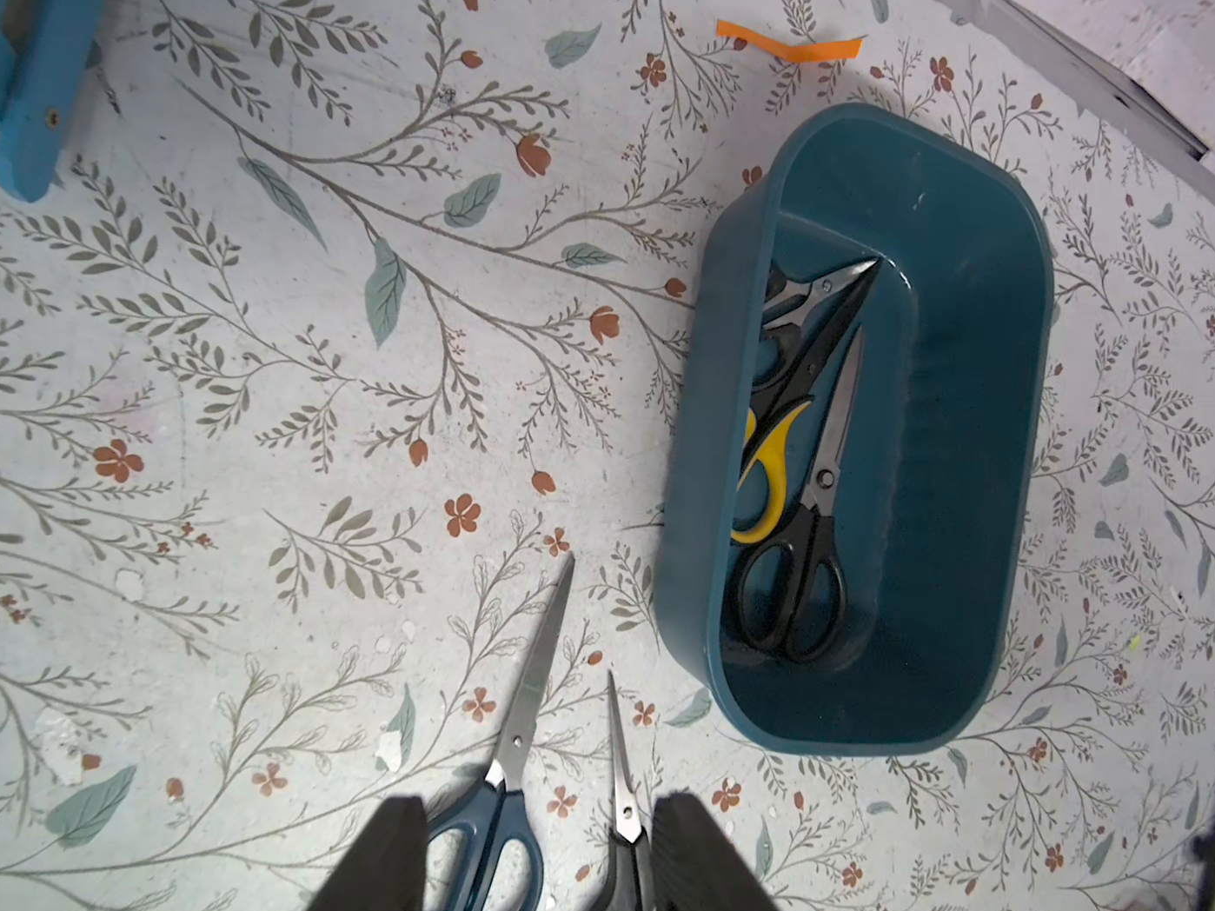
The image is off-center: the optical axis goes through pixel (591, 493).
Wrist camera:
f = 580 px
Camera-frame coordinates of the blue scissors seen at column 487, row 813 (x forward, y right, z up), in inches? Answer: (9.6, -1.2, -4.9)
